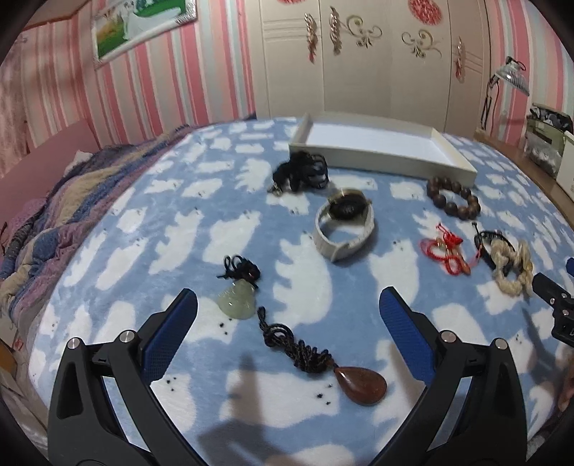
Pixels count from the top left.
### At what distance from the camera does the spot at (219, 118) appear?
roughly 173.9 centimeters

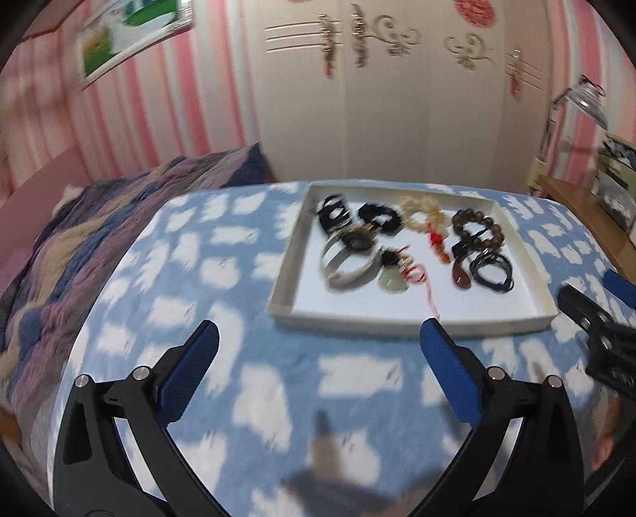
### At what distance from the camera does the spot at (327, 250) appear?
roughly 31.5 centimeters

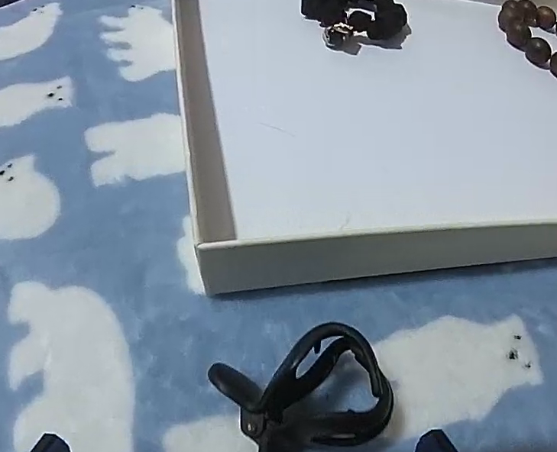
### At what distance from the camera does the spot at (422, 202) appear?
roughly 20.5 centimeters

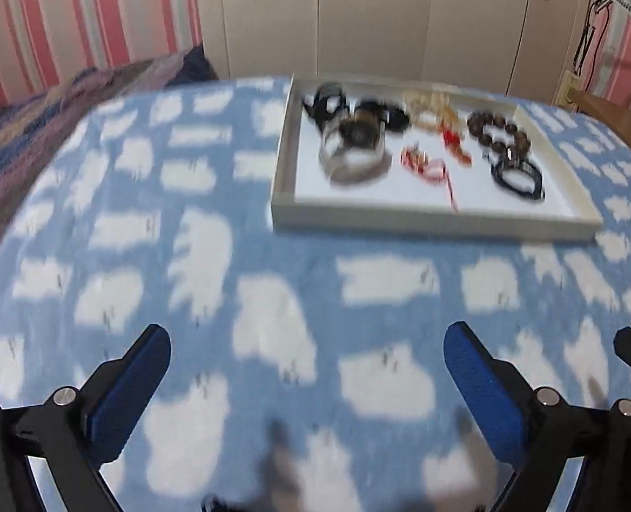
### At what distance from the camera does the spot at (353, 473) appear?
roughly 15.8 centimeters

